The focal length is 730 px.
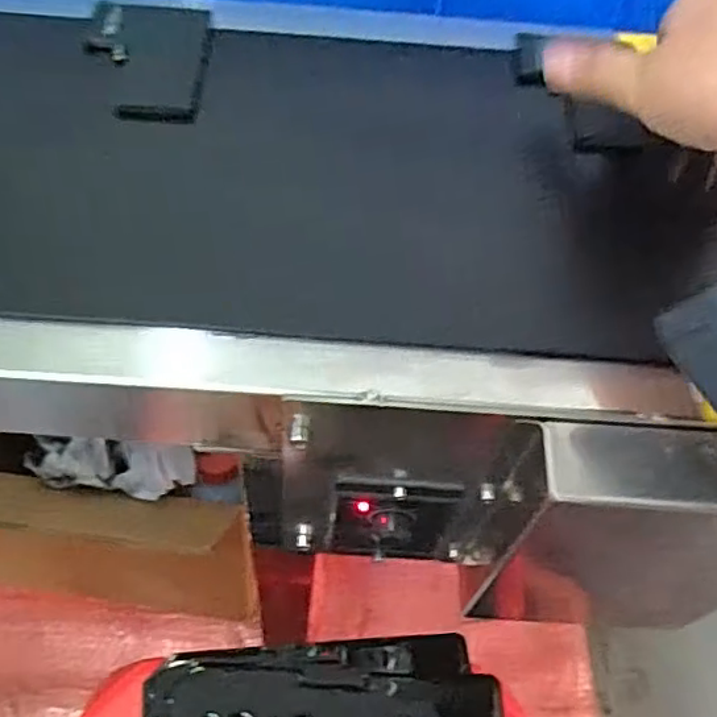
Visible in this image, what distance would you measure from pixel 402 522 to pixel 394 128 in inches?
7.88

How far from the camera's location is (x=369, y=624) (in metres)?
0.963

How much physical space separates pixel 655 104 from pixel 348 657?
1.202 feet

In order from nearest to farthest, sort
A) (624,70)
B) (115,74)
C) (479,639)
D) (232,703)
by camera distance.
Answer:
(624,70) < (115,74) < (232,703) < (479,639)

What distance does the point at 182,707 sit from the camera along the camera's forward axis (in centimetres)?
44.6

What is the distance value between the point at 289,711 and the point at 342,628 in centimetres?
53.2

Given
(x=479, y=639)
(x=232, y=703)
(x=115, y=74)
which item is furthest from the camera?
(x=479, y=639)

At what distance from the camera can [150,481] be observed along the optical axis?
2.227 ft

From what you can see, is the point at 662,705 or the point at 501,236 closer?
the point at 501,236

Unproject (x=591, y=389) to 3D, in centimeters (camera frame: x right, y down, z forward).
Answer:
(8.9, 1.2, 28.5)

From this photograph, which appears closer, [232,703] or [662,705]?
[232,703]

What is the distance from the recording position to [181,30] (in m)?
0.388

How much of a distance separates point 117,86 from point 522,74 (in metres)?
0.203

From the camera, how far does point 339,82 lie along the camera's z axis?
389mm

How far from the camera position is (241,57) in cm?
39.0

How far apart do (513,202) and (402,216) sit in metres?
0.057

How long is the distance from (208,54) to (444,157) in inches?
5.23

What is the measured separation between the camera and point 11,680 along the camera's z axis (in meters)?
0.879

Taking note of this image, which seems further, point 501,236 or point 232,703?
point 232,703

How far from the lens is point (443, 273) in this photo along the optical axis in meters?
0.392

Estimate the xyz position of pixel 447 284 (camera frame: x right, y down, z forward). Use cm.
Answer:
(4.6, -3.9, 39.2)

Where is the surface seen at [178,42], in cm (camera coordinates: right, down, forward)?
(-9.2, -16.1, 38.4)

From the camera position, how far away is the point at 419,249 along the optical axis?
393 millimetres
